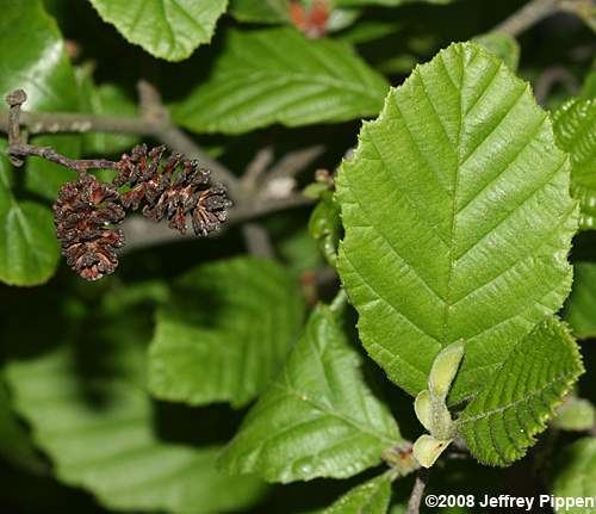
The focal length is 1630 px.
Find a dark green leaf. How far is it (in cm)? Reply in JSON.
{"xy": [280, 85], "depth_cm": 31.1}
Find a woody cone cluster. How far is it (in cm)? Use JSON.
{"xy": [135, 192], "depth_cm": 22.2}
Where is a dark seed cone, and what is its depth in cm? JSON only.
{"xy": [172, 190], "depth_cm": 22.2}
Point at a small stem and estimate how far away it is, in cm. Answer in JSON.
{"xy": [41, 152], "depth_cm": 23.8}
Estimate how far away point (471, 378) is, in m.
0.23
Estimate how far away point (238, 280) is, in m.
0.34
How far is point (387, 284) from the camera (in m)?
0.23
